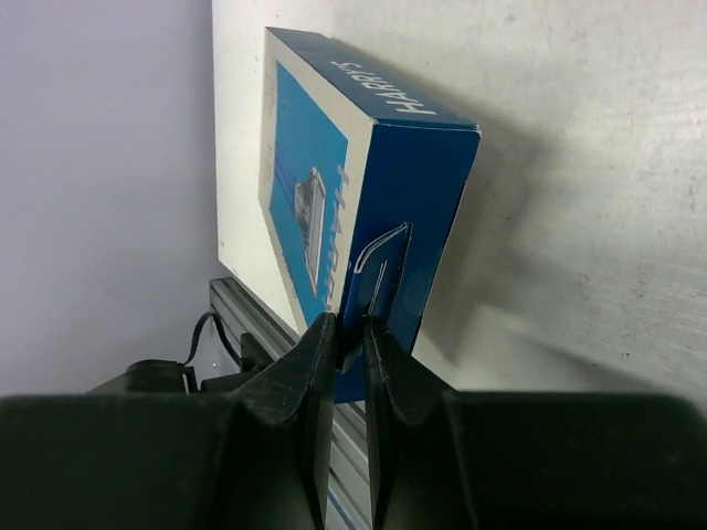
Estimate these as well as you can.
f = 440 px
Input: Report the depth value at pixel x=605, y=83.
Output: about 12.1 centimetres
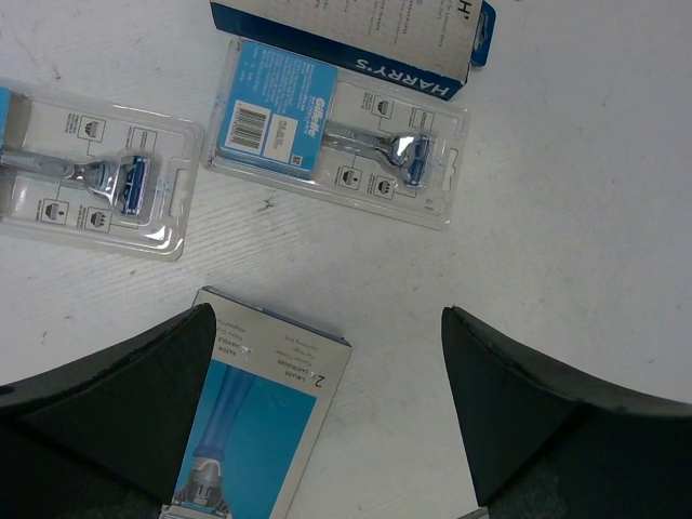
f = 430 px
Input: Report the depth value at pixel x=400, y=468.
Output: about 33.5 centimetres
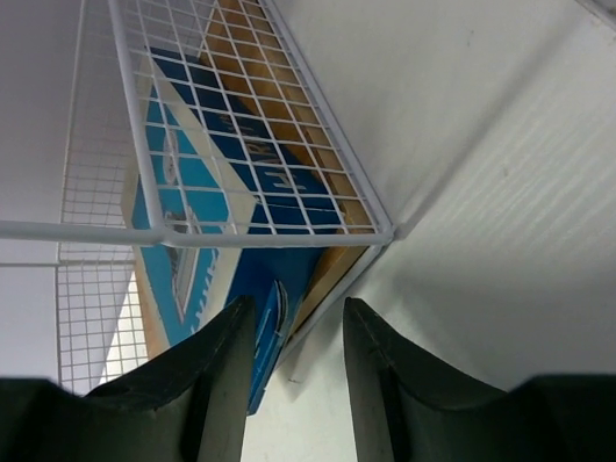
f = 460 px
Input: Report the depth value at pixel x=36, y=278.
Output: about 46.0 centimetres
